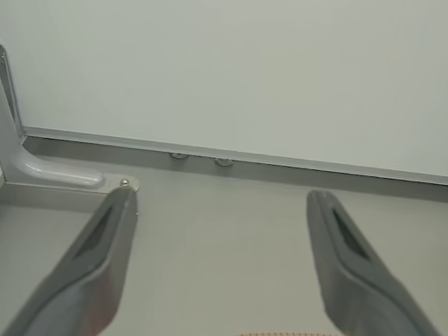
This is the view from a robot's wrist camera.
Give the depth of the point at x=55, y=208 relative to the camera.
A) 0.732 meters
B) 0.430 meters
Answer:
A)
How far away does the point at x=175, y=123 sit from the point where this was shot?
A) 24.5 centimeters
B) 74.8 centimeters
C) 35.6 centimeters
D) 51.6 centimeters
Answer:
B)
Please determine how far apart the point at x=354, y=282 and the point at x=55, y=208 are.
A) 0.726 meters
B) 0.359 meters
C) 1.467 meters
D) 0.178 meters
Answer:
A)
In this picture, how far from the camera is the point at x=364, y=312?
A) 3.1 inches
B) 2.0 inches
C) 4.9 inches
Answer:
A)
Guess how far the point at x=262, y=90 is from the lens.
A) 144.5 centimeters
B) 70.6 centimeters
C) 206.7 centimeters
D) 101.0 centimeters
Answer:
B)
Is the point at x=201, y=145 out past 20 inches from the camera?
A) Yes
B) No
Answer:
A)
